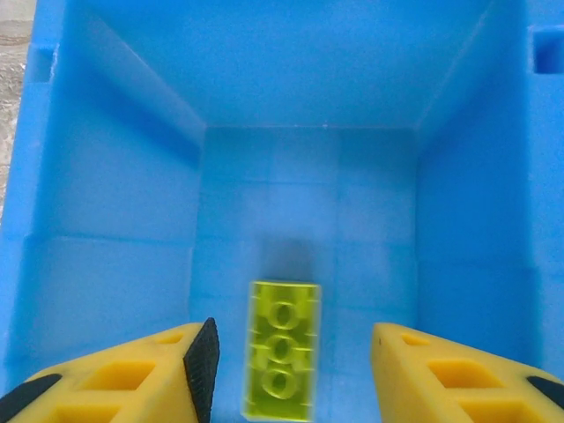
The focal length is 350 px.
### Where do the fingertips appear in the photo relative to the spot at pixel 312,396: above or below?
above

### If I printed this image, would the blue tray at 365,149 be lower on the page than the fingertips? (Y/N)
N

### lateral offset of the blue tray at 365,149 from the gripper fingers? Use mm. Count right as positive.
41

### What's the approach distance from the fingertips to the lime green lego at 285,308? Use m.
0.062

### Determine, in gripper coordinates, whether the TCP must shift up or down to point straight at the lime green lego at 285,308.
down

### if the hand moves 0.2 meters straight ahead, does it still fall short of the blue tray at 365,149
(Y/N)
N

